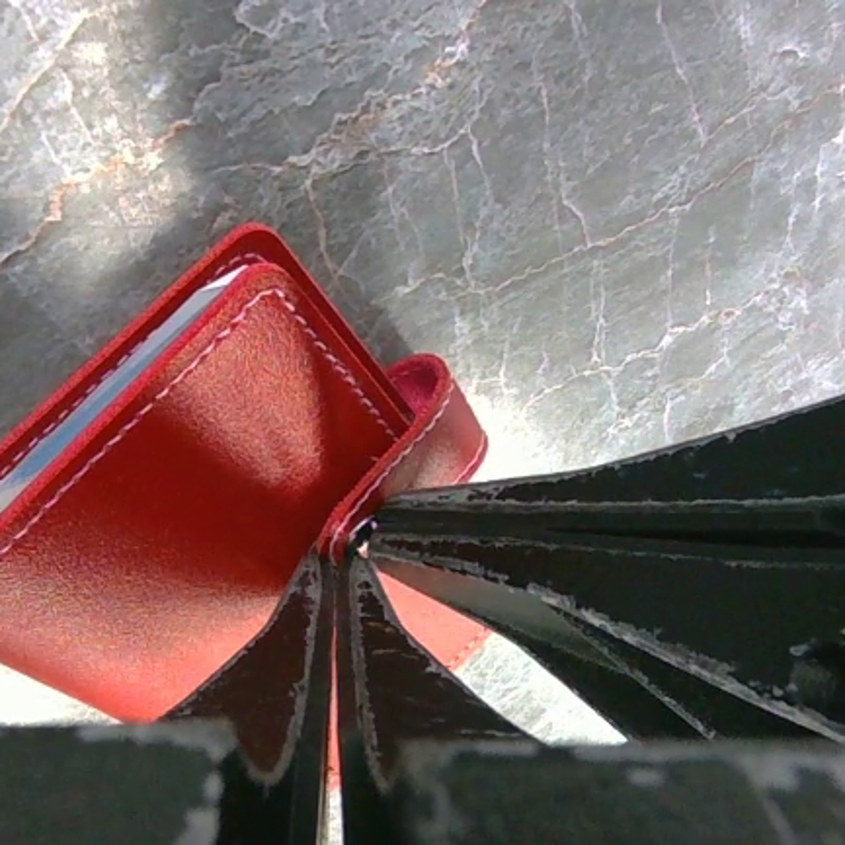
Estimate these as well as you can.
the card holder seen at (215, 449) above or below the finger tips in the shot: above
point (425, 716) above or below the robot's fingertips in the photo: below
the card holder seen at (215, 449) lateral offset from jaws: left: 1.7 centimetres
